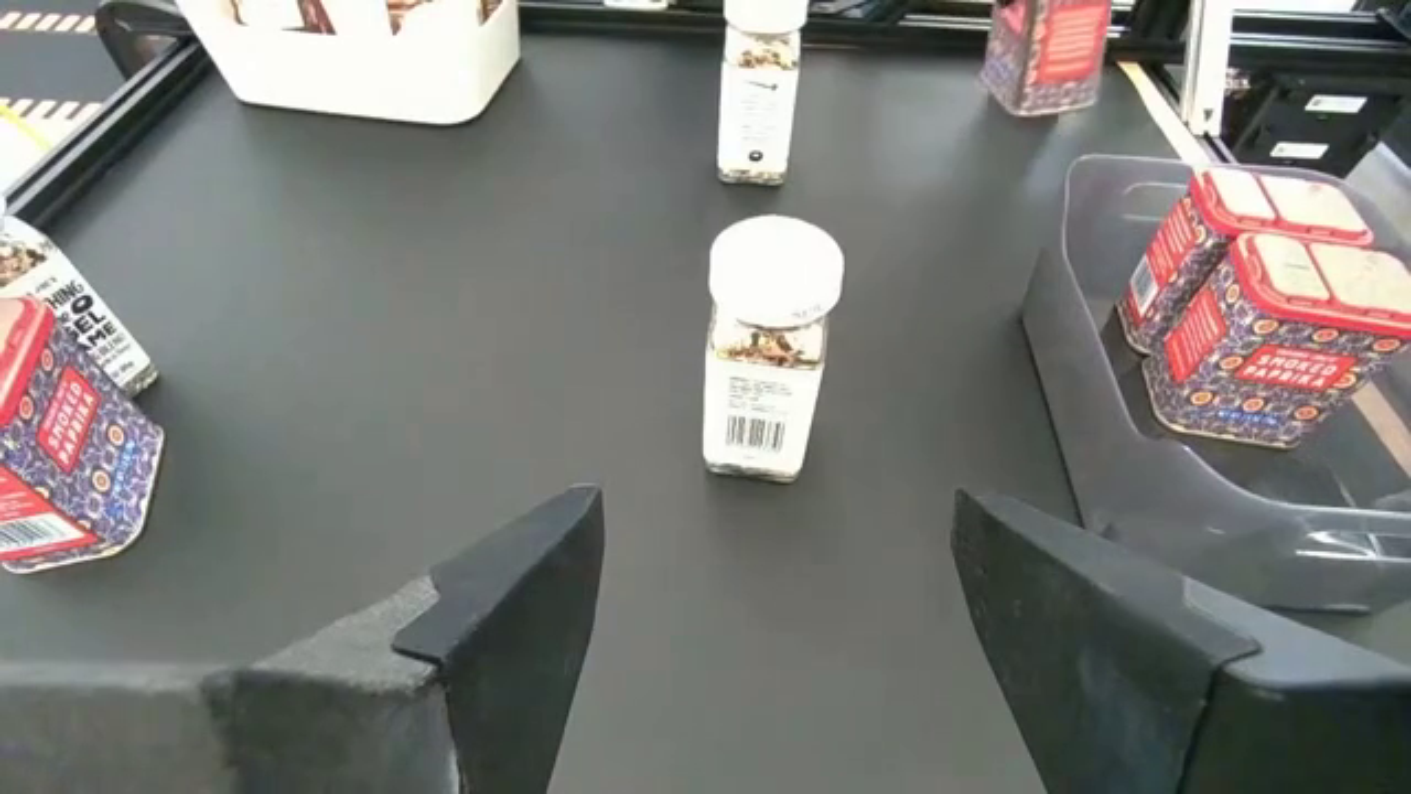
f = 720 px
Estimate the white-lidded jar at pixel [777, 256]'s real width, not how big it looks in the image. 41 mm
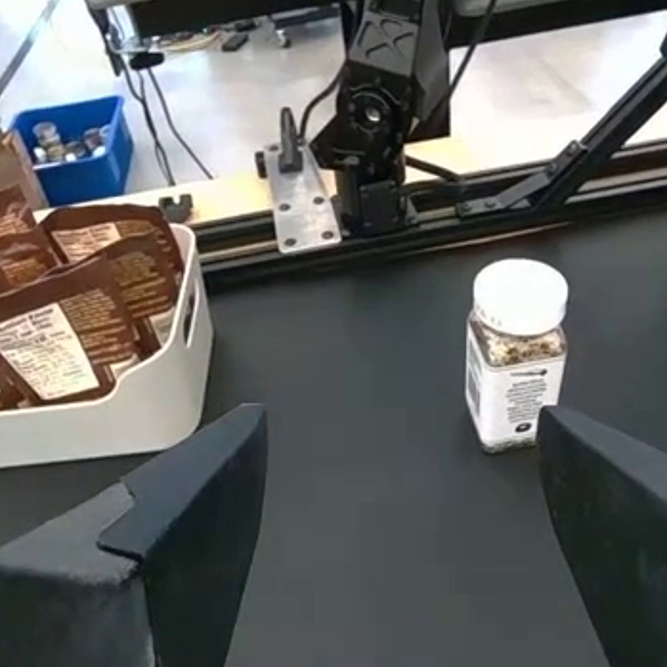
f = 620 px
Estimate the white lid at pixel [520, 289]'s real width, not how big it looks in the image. 43 mm
